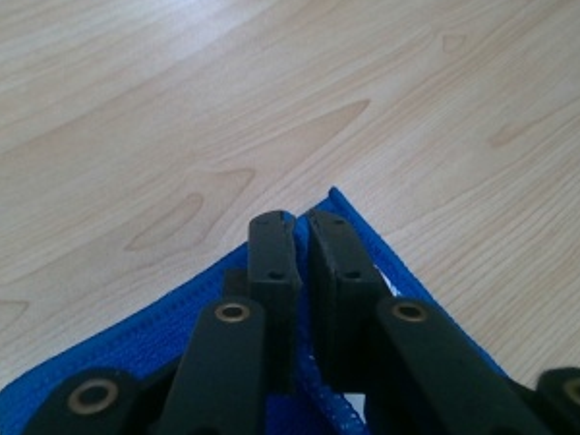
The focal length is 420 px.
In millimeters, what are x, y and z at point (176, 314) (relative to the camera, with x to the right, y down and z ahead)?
(-36, 31, 132)

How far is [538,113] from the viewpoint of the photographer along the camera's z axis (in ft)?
0.75

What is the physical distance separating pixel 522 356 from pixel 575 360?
2.2 centimetres

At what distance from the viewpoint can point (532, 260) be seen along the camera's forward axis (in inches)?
7.38

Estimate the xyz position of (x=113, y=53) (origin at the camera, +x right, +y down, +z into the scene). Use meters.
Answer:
(-0.084, -0.078, 0.192)

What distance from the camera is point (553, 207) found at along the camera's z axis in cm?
20.3

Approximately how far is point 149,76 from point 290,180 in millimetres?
83

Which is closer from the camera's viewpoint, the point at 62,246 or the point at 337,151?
the point at 62,246

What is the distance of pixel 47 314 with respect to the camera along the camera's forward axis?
0.449 feet

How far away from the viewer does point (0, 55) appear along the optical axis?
179 millimetres

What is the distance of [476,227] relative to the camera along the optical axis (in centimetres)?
18.9

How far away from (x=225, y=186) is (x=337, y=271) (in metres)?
0.10

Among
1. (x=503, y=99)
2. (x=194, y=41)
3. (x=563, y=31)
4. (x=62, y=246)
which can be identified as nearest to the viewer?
(x=62, y=246)

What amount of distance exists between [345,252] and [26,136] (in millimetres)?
147

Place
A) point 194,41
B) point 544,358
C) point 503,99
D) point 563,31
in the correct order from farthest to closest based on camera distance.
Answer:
point 563,31 > point 503,99 > point 194,41 > point 544,358

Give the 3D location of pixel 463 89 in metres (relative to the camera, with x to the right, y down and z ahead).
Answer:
(0.089, -0.066, 0.226)

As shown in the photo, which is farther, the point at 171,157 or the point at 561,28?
the point at 561,28

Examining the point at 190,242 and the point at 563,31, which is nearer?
the point at 190,242

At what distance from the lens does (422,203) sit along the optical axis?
0.19 metres

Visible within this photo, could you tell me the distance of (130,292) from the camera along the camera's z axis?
0.479 ft

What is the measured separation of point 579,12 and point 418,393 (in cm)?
31.4

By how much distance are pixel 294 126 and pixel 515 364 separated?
0.430 ft

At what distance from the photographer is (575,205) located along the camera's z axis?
0.21 metres
